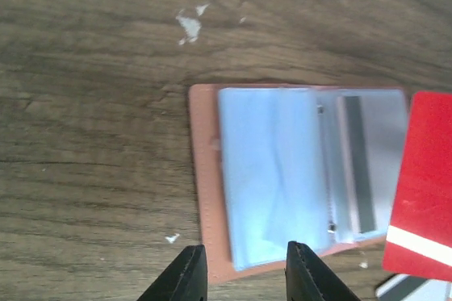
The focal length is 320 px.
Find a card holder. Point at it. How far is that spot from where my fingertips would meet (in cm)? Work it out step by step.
Where the fingertips would meet: at (247, 263), depth ≈ 9.5 cm
Card holder: at (311, 155), depth ≈ 19.2 cm
Forward = object depth − fingertip depth = 19.2 − 9.5 = 9.7 cm
Right of the fingertips ≈ 3.9 cm
Down from the fingertips ≈ -3.0 cm
Total distance = √(forward² + right² + down²) = √(9.7² + 3.9² + (-3.0)²) = 10.9 cm
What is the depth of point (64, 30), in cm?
15.1
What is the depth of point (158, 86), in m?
0.165
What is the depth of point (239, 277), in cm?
17.3
